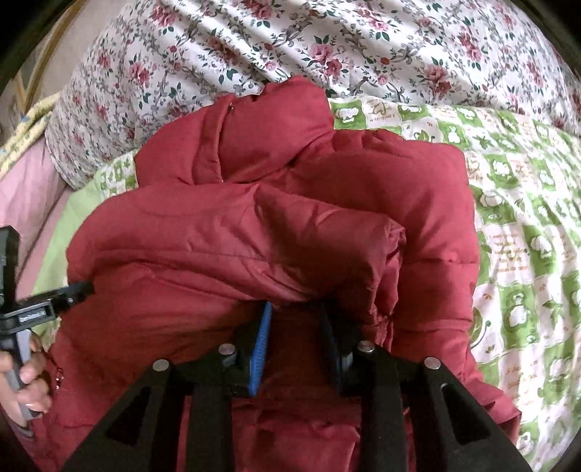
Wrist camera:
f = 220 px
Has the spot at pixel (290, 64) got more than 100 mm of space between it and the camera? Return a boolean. True
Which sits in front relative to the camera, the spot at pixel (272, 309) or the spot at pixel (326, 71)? The spot at pixel (272, 309) is closer to the camera.
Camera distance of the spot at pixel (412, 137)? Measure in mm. Depth: 181 mm.
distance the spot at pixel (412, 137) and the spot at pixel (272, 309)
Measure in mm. About 205 mm, straight-line.
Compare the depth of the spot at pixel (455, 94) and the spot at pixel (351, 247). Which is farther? The spot at pixel (455, 94) is the more distant one.
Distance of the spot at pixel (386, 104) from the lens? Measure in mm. I'd estimate 197 mm.
